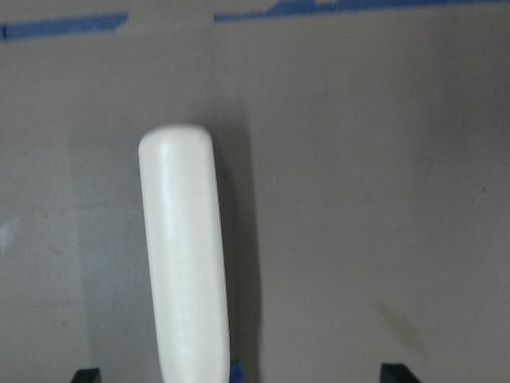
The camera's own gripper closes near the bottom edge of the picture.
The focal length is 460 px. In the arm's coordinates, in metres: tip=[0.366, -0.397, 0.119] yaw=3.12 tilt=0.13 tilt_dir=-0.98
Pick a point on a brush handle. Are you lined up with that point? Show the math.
Brush handle: pixel (178, 179)
Where the gripper would land: (238, 301)
Offset right in the picture ≈ -0.030 m
Offset up in the picture ≈ 0.074 m
Picture right, in the arm's axes = (cos(yaw), sin(yaw)) = (cos(3.12), sin(3.12)) = (-1.000, 0.022)
Picture up, in the arm's axes = (-sin(yaw), cos(yaw)) = (-0.022, -1.000)
Move = offset right × picture right + offset up × picture up = -0.030 × (-1.000, 0.022) + 0.074 × (-0.022, -1.000) = (0.028, -0.075) m
New position = tip + move = (0.366, -0.397) + (0.028, -0.075) = (0.394, -0.472) m
Distance to move = √(0.028² + (-0.075)²) = 0.080 m
Lined up (within 0.02 m)? 0.080 ≥ 0.02, so no
